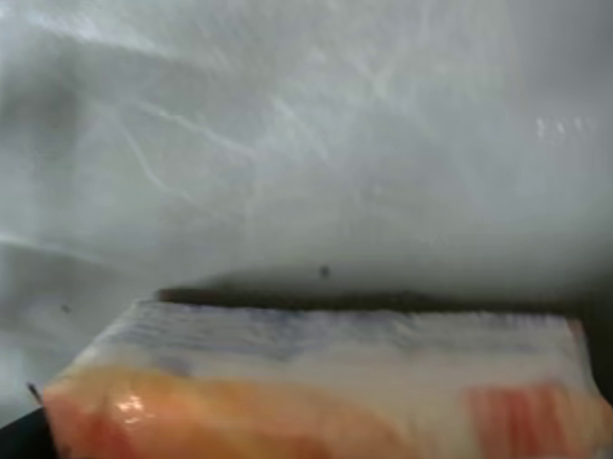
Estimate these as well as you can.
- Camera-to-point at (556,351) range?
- 79 millimetres
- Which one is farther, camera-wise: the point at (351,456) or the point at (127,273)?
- The point at (127,273)
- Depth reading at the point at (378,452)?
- 73 millimetres
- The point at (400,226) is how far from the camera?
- 90 millimetres
